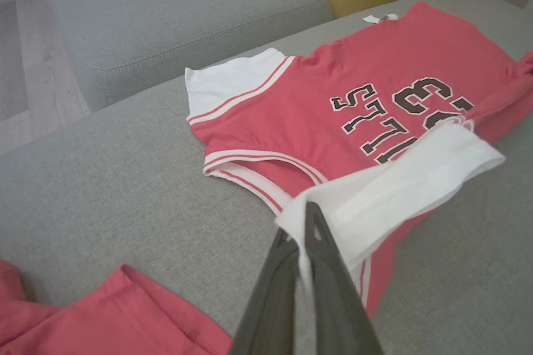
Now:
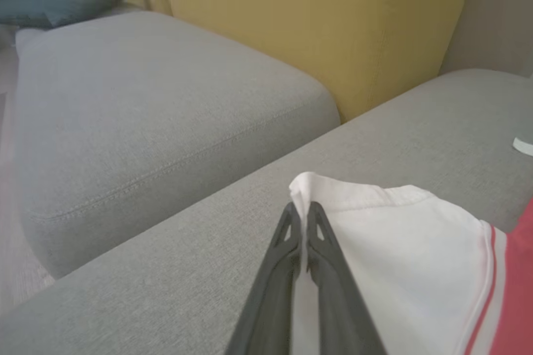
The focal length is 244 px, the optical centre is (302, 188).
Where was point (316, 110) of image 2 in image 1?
[313, 13]
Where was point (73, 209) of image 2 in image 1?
[124, 64]
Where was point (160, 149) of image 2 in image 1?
[185, 28]
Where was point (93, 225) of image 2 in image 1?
[138, 79]
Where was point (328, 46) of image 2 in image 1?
out of view
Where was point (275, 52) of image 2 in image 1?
out of view
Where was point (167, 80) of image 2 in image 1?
out of view
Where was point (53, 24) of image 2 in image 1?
out of view
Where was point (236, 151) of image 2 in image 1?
[243, 38]
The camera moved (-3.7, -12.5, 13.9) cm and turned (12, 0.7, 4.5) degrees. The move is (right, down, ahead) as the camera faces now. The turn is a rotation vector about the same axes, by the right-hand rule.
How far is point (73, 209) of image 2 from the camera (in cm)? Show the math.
Match in image 1: (124, 64)
Lens distortion: too large to triangulate
Estimated depth ≈ 28.7 cm
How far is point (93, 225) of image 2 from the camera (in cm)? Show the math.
Match in image 1: (138, 79)
Lens distortion: too large to triangulate
Estimated depth ≈ 29.6 cm
